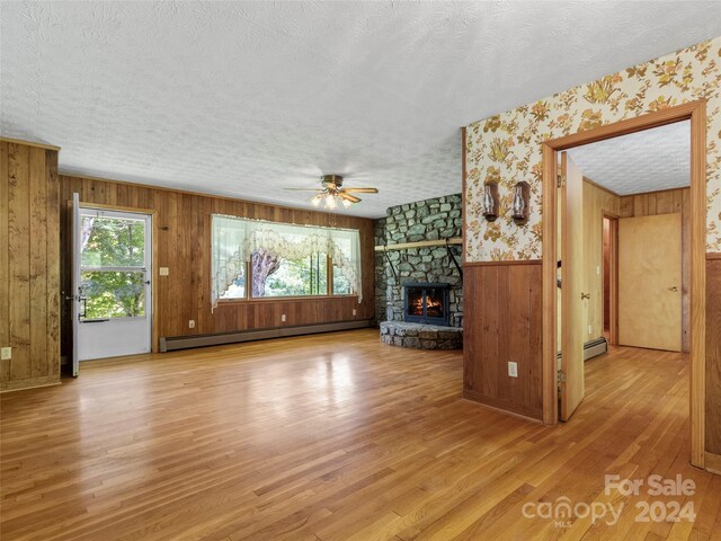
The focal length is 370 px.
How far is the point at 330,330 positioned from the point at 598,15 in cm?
647

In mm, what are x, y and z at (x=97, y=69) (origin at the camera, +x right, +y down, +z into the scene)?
(-1684, -1288, 2385)

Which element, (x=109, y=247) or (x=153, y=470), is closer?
(x=153, y=470)

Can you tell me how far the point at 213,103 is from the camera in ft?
9.48

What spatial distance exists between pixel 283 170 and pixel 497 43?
10.3 feet

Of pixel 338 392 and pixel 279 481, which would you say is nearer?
pixel 279 481

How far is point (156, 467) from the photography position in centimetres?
216

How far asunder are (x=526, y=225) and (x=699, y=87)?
123 centimetres

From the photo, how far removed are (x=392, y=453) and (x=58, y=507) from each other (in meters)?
1.73

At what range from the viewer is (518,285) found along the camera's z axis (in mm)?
2957

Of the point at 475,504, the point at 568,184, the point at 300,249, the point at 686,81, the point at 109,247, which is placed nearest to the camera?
the point at 475,504

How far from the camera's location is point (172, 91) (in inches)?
106

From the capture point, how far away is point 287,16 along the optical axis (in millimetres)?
1901

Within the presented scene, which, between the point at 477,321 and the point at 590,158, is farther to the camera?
the point at 590,158

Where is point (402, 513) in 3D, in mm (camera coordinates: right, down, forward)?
(197, 1131, 1735)

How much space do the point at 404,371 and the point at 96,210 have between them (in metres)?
4.67

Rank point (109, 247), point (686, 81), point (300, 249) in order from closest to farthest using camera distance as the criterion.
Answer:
point (686, 81) → point (109, 247) → point (300, 249)

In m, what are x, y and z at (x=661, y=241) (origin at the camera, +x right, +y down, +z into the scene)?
(4.49, -0.43, 5.54)

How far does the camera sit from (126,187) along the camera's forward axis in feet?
17.5

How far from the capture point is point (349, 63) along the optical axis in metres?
2.33

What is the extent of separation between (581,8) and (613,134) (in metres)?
0.96

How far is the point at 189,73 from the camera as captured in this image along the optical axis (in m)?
2.45

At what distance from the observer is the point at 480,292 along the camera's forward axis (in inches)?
127
